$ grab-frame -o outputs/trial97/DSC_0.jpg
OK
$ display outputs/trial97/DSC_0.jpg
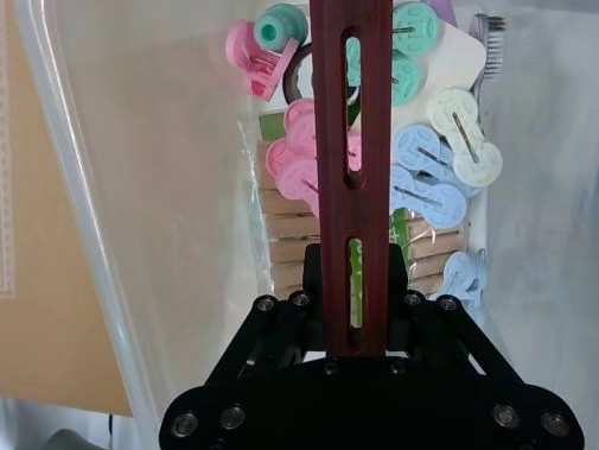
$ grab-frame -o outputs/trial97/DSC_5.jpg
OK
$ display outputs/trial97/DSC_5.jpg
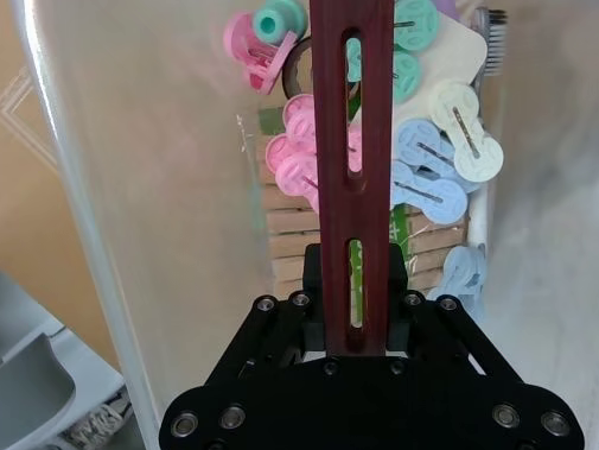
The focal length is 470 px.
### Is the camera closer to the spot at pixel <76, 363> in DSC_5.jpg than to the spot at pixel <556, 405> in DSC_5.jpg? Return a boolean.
False

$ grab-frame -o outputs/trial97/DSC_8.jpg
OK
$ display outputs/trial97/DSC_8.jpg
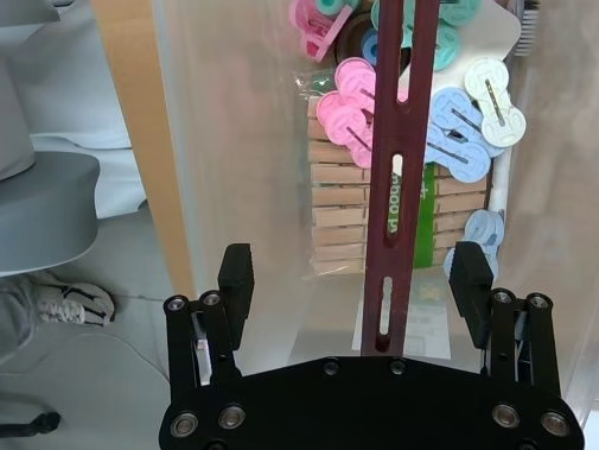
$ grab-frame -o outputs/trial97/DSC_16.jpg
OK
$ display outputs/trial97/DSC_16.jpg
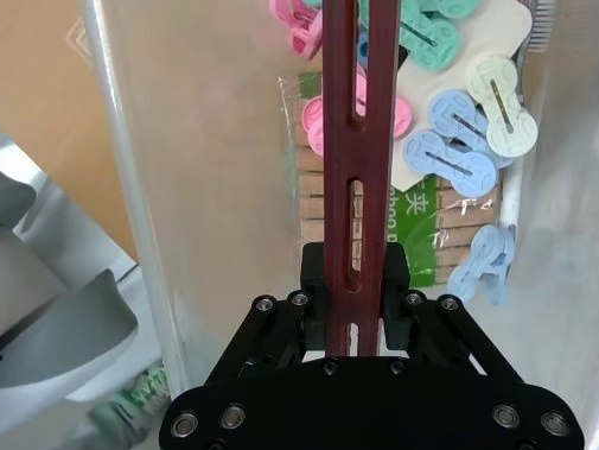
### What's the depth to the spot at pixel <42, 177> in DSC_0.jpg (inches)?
Approximately 18.4in

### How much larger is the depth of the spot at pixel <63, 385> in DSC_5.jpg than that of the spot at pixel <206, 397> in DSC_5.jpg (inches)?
Approximately 17.0in

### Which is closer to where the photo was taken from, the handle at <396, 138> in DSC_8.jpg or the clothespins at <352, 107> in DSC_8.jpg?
The handle

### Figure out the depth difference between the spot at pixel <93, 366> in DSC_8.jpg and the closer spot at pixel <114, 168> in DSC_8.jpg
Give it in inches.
Approximately 31.4in

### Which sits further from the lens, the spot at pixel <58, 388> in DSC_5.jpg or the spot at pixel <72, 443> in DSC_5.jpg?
The spot at pixel <72, 443> in DSC_5.jpg

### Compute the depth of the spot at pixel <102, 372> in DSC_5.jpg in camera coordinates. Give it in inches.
Approximately 30.8in

